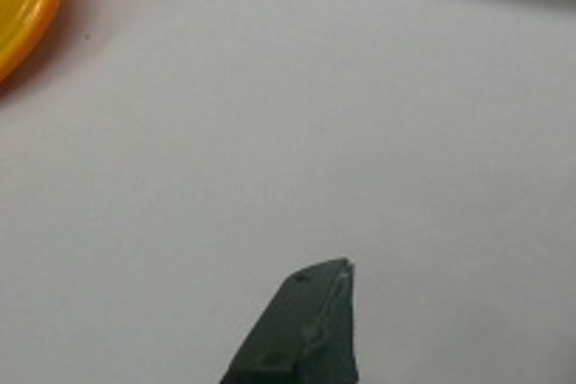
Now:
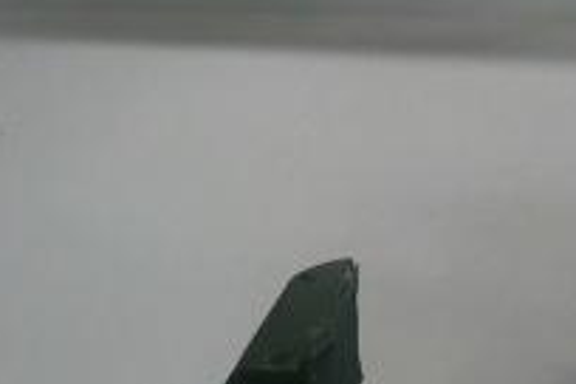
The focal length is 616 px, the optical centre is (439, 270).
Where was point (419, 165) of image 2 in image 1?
[561, 127]
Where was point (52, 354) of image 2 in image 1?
[146, 276]
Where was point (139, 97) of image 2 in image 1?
[243, 13]
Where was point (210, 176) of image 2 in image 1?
[323, 108]
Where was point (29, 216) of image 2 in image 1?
[120, 124]
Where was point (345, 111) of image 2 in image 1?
[476, 58]
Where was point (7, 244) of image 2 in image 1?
[95, 151]
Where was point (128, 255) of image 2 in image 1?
[232, 181]
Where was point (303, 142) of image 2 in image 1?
[428, 85]
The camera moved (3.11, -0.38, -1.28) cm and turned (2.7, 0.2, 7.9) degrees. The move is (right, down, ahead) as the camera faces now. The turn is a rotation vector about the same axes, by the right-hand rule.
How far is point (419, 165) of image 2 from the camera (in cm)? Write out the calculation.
In image 1: (561, 127)
Lens distortion: small
Corrected for the turn = (561, 127) rotated by (-2.7, -0.2, -7.9) degrees = (539, 142)
Disparity in x = 539 - 419 = 120 px
Pixels from centre = 539 - 439 = 100 px
Depth = (focal length × move right - pixels from centre × move ahead) / disparity = (616 × 3.11 - 100 × (-1.28)) / 120 = (1915.76 - (-128)) / 120 = 2043.76 / 120 = 17.0 cm
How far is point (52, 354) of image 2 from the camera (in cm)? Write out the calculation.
In image 1: (146, 276)
Lens distortion: small
Corrected for the turn = (146, 276) rotated by (-2.7, -0.2, -7.9) degrees = (148, 346)
Disparity in x = 148 - 52 = 96 px
Pixels from centre = 148 - 439 = -291 px
Depth = (focal length × move right - pixels from centre × move ahead) / disparity = (616 × 3.11 - (-291) × (-1.28)) / 96 = (1915.76 - 372.48) / 96 = 1543.28 / 96 = 16.1 cm
